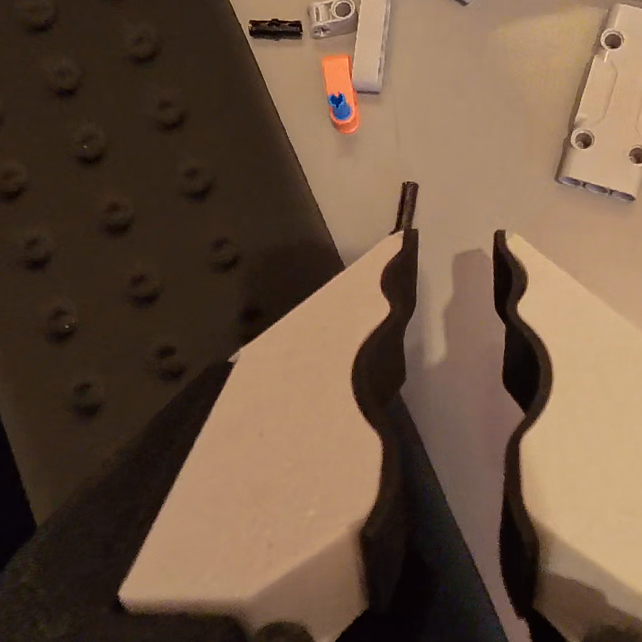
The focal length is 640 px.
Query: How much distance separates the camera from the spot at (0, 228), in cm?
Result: 19.5
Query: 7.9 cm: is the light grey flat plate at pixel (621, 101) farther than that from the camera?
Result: yes
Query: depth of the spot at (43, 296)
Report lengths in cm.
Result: 19.0
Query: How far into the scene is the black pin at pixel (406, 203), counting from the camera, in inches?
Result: 7.2
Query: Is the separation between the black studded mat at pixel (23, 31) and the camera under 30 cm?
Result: yes
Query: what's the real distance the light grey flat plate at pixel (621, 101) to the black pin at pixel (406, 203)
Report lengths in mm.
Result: 69
